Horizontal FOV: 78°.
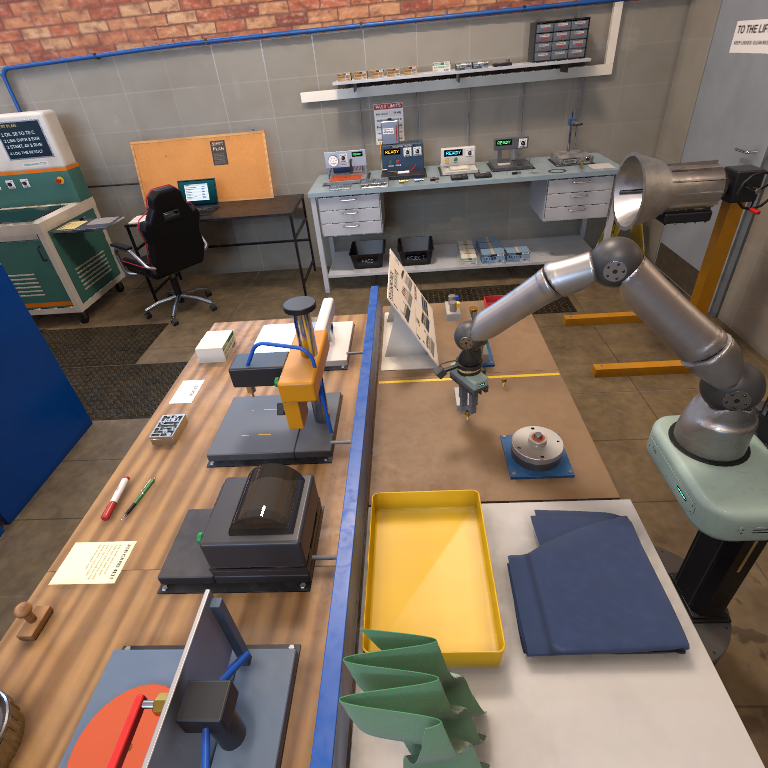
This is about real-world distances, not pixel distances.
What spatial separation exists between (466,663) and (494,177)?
3.55 meters

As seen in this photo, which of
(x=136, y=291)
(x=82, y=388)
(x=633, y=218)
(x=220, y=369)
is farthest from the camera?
(x=136, y=291)

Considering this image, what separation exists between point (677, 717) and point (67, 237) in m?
4.64

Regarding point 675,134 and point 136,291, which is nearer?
point 675,134

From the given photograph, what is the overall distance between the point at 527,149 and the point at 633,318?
5.835 feet

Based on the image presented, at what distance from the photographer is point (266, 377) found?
1.22m

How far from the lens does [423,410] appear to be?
1393 millimetres

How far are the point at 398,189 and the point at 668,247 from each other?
2.24 meters

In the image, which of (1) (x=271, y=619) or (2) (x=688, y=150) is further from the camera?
(2) (x=688, y=150)

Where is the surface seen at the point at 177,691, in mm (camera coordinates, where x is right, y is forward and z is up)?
(-266, 610, -397)

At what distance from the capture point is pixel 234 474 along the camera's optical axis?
1241 millimetres

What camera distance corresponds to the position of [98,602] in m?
0.97

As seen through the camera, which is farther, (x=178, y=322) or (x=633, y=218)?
(x=178, y=322)

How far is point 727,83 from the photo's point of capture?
304.0 cm

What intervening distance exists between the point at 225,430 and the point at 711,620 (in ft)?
5.09

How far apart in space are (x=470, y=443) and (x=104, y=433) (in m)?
2.44

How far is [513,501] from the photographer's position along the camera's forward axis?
1.10 m

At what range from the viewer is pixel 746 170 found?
2.44m

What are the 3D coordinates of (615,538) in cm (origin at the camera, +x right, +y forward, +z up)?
(47.1, 96.1, -31.4)

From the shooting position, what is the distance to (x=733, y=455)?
104.1 cm

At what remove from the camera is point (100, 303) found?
4.41 metres

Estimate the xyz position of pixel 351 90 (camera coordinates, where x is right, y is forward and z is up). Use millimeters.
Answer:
(-261, 3792, 2354)

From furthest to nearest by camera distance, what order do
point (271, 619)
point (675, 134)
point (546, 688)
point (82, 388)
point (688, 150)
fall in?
point (675, 134) → point (688, 150) → point (82, 388) → point (271, 619) → point (546, 688)
